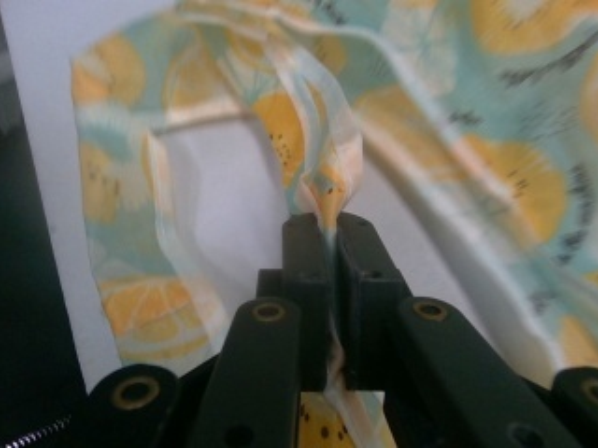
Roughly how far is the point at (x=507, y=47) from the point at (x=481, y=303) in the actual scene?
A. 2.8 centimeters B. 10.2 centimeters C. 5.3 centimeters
B
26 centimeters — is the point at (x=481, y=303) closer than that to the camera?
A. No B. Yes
B
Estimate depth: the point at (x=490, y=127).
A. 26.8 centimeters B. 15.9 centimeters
B
